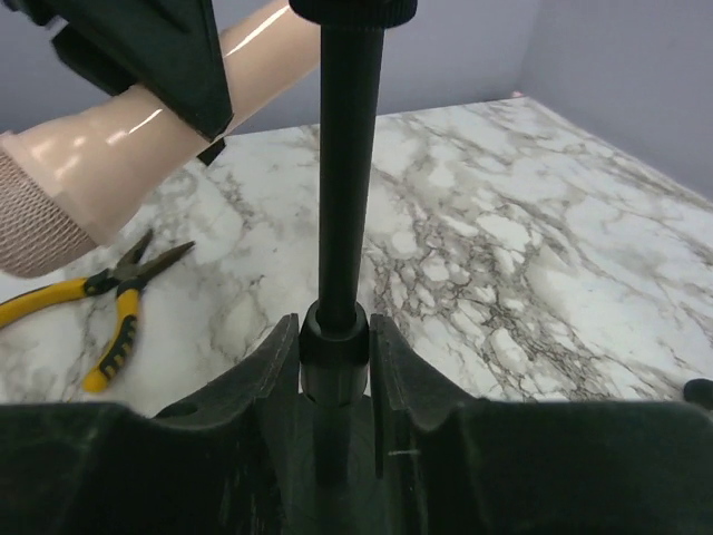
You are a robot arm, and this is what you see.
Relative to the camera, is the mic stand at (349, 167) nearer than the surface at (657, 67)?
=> yes
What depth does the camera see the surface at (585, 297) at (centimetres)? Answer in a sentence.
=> As far as I can tell, the surface at (585, 297) is 36.4 centimeters from the camera.
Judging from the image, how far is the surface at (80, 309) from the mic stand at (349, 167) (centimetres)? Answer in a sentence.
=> Taking depth into account, the surface at (80, 309) and the mic stand at (349, 167) are 30.6 centimeters apart.
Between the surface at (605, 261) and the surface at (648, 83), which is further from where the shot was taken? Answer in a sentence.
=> As for the surface at (648, 83) and the surface at (605, 261), the farther away is the surface at (648, 83).
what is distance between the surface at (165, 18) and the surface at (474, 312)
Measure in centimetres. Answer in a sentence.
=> The distance separating the surface at (165, 18) and the surface at (474, 312) is roughly 27.7 centimeters.
